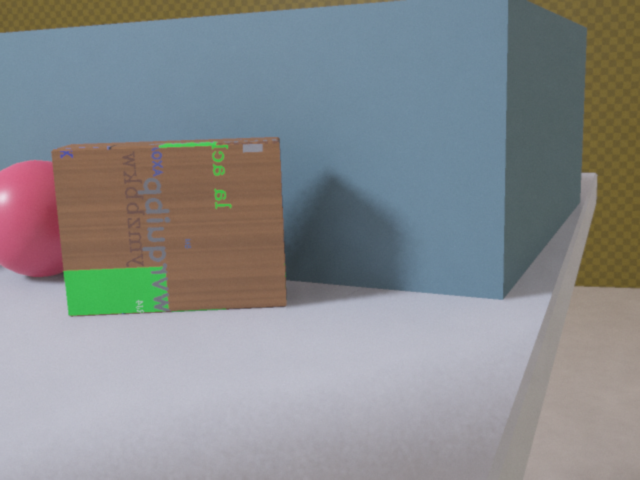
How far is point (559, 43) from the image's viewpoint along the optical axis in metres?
0.404

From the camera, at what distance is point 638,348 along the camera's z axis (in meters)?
2.880

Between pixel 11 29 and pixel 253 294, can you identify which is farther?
pixel 11 29

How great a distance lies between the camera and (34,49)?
1.266 feet

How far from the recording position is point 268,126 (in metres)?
0.337

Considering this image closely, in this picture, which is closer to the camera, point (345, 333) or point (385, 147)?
point (345, 333)

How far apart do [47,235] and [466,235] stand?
18.8 cm

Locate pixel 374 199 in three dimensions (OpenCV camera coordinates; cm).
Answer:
(2.3, -1.7, 32.2)

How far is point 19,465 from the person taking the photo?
7.21 inches

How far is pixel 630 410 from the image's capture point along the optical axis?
2352mm

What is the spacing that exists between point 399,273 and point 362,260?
0.058 ft

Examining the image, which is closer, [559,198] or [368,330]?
[368,330]

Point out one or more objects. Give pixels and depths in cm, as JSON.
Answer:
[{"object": "ball", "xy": [29, 220], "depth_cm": 34.1}]

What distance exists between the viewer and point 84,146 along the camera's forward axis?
29.8 centimetres

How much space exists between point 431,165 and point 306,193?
0.194 ft

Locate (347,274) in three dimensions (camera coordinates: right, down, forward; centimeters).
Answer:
(1.2, 1.5, 33.4)

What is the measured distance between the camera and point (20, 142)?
40.3 centimetres

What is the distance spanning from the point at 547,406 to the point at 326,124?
7.460 ft
